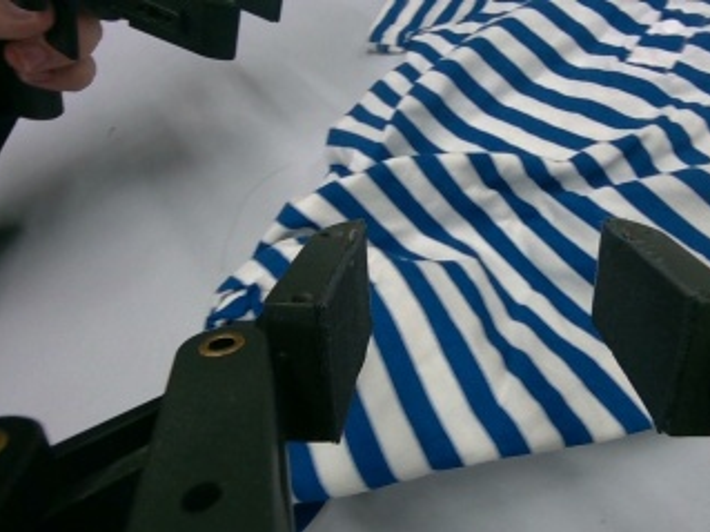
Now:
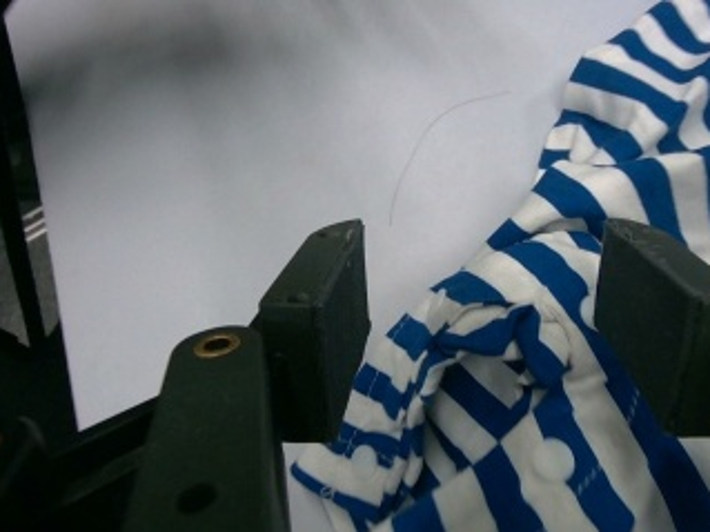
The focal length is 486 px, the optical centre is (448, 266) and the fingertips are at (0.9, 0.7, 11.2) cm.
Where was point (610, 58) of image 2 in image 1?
[345, 125]
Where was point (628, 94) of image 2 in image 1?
[352, 145]
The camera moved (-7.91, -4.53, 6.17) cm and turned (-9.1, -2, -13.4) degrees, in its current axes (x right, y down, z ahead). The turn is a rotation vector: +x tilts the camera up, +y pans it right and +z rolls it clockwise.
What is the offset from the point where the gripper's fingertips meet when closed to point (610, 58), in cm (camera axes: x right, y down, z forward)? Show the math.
Same point in image 1: (345, 125)
Lens distortion: small
With the camera's turn undone = (345, 125) rotated by (9.1, 2, 13.4) degrees = (403, 18)
Shift in x = 403 - 610 = -207 px
Pixels from centre = 403 - 448 = -45 px
Depth = (focal length * move right - pixels from centre * move ahead) / shift = (486 * (-7.91) - (-45) * 6.17) / (-207) = (-3844.26 - (-277.65)) / (-207) = -3566.61 / (-207) = 17.2 cm
Right of the camera = (x - centre x) * depth / focal length = (610 - 448) * 17.2 / 486 = 5.7 cm
Down from the camera = (y - centre y) * depth / focal length = (58 - 266) * 17.2 / 486 = -7.4 cm
Offset = (right, down, depth) - fingertips = (5.7, -7.4, 17.2) - (0.9, 0.7, 11.2) = (4.8, -8.1, 6.0) cm
Would closing now pinch that exact spot? no
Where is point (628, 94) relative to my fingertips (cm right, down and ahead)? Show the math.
Same point in image 1: (352, 145)
Lens distortion: small
With the camera's turn undone = (352, 145) rotated by (9.1, 2, 13.4) degrees = (406, 42)
Shift in x = 406 - 628 = -222 px
Pixels from centre = 406 - 448 = -42 px
Depth = (focal length * move right - pixels from centre * move ahead) / shift = (486 * (-7.91) - (-42) * 6.17) / (-222) = (-3844.26 - (-259.14)) / (-222) = -3585.12 / (-222) = 16.1 cm
Right of the camera = (x - centre x) * depth / focal length = (628 - 448) * 16.1 / 486 = 6.0 cm
Down from the camera = (y - centre y) * depth / focal length = (94 - 266) * 16.1 / 486 = -5.7 cm
Offset = (right, down, depth) - fingertips = (6.0, -5.7, 16.1) - (0.9, 0.7, 11.2) = (5.1, -6.4, 4.9) cm
Would closing now pinch that exact spot? no
